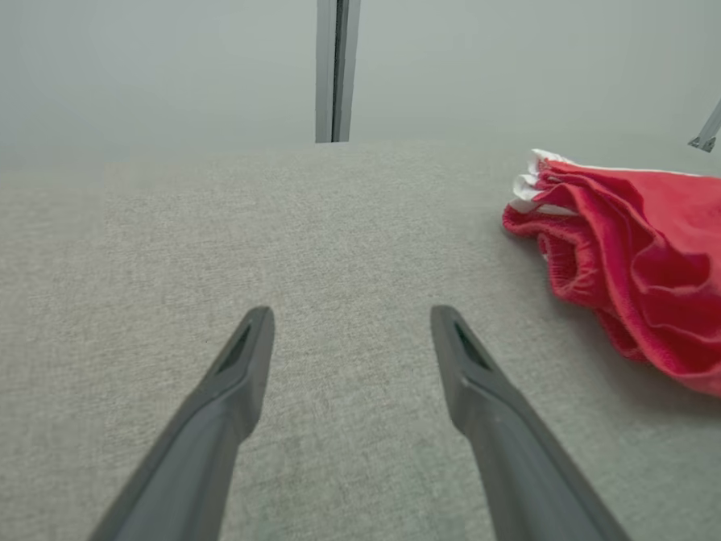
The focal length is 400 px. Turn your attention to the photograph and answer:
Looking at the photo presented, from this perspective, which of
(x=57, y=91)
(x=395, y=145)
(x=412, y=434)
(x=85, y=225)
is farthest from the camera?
(x=57, y=91)

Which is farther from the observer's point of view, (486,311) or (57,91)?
(57,91)

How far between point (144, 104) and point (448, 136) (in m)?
0.499

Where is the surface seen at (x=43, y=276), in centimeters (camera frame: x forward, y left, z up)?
(18.9, 15.3, -0.3)

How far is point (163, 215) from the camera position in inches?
9.38

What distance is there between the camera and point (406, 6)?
1.856 ft

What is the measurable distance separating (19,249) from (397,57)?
56.8cm

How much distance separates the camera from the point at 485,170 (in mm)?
336

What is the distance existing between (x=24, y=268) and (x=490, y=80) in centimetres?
71.6

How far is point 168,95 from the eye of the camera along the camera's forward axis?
1.714 ft

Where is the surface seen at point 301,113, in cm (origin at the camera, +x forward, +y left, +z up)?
(60.8, 9.1, 24.1)

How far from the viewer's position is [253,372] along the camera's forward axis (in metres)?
0.082

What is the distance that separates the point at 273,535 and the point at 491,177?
0.286 metres

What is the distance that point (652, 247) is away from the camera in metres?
0.168

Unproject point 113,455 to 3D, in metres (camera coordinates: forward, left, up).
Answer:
(0.130, 0.081, -0.061)

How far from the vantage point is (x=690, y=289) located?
0.155 meters

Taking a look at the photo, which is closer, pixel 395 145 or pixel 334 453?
pixel 334 453

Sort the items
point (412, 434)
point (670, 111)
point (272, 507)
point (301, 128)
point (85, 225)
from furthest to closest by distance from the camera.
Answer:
1. point (670, 111)
2. point (301, 128)
3. point (85, 225)
4. point (412, 434)
5. point (272, 507)

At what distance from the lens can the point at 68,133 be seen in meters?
0.505

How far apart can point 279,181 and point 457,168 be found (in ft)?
0.491

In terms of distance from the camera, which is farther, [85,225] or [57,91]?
[57,91]

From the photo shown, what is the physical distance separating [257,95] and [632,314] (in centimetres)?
54.9

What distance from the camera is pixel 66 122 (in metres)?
0.496
